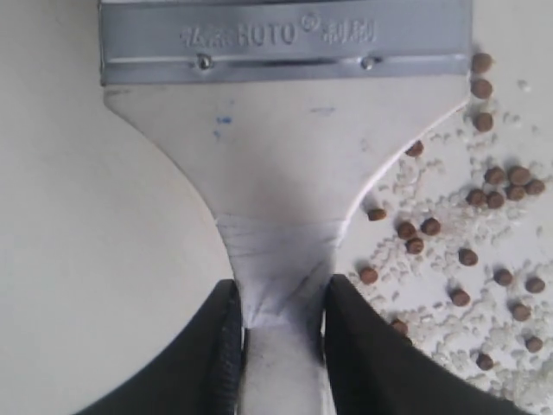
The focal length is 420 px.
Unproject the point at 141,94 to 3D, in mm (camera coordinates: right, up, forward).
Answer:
(-33, 24, 104)

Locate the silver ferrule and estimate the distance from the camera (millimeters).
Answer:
[285, 39], 99 millimeters

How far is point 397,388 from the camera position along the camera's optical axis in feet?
0.218

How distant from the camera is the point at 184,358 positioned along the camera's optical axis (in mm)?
79

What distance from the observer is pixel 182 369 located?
7.5 cm

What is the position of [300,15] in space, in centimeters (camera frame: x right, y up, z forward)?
(0.6, 4.0, 9.8)

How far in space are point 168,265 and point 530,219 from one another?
0.162 metres

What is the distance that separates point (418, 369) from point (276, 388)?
54 mm

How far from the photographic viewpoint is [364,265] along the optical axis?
0.191 meters

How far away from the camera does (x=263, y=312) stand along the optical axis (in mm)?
112

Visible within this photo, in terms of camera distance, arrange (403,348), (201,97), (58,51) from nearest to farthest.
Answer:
1. (403,348)
2. (201,97)
3. (58,51)

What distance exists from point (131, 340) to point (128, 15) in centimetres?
14.9

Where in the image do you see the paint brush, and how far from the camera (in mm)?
(285, 156), 105 mm

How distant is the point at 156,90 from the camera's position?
10.4 cm

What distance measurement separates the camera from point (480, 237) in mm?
190

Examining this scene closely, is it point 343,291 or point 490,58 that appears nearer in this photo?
point 343,291

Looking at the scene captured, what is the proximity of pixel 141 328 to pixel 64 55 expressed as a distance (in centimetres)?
12.0

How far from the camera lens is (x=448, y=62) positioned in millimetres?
100

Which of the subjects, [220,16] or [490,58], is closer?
[220,16]
